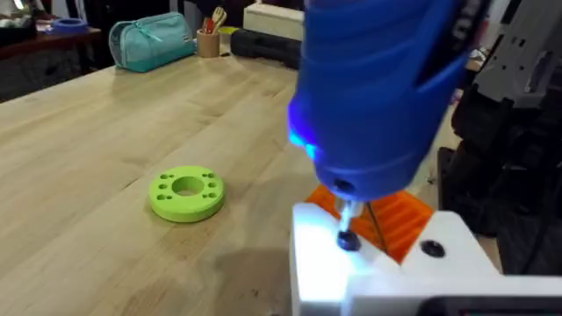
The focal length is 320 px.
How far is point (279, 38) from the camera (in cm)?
86.5
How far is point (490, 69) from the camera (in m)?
0.384
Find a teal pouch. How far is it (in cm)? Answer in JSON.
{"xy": [151, 40], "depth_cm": 72.0}
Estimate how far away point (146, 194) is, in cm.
40.0
